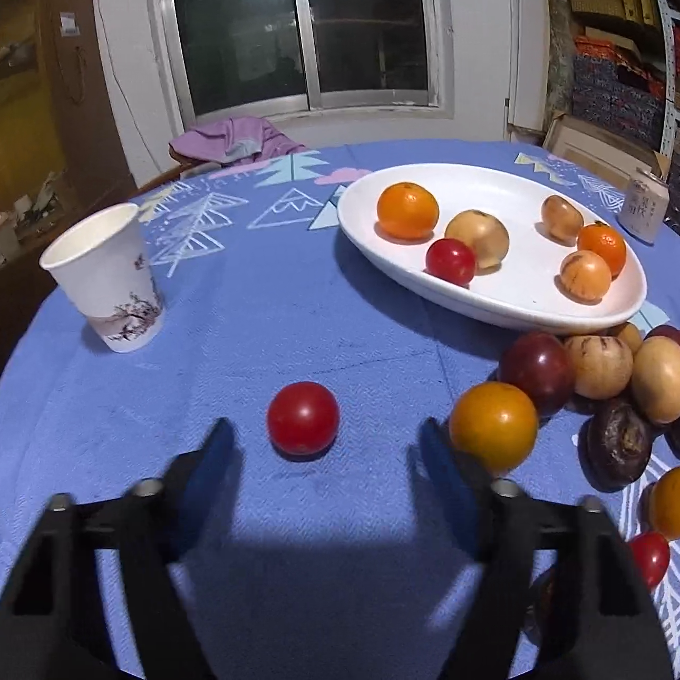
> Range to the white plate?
131 millimetres.
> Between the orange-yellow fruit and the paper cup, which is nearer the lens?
The orange-yellow fruit.
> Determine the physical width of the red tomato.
29 millimetres.
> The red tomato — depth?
118 millimetres.
